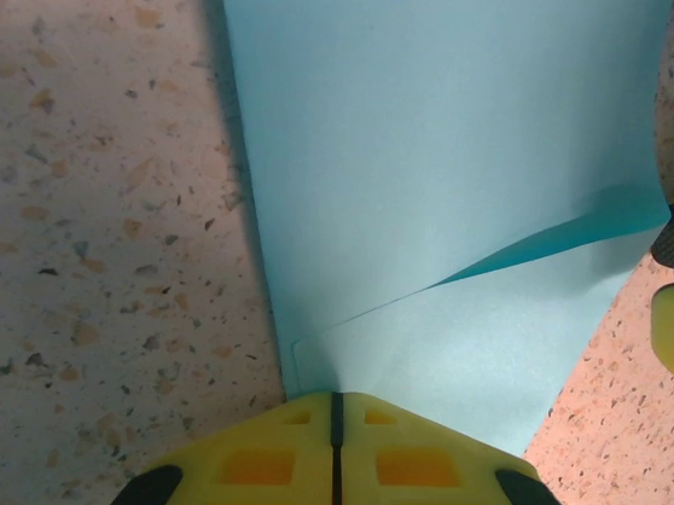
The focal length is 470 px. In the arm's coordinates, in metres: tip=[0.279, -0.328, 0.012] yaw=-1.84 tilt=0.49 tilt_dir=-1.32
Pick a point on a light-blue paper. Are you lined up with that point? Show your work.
Light-blue paper: at (447, 109)
Spot straight below the gripper: (333, 412)
Error right in the image ≈ 0.023 m
Error up in the image ≈ 0.059 m
Image right, in the arm's axes = (cos(yaw), sin(yaw)) = (cos(-1.84), sin(-1.84)) = (-0.266, -0.964)
Image up, in the arm's axes = (-sin(yaw), cos(yaw)) = (0.964, -0.266)
Move = error right × image right + error up × image up = 0.023 × (-0.266, -0.964) + 0.059 × (0.964, -0.266) = (0.051, -0.038) m
Goal = tip + move = (0.279, -0.328) + (0.051, -0.038) = (0.330, -0.366) m
Length of the move = √(0.051² + (-0.038)²) = 0.064 m
Lined up (within 0.02 m)? 0.064 ≥ 0.02, so no
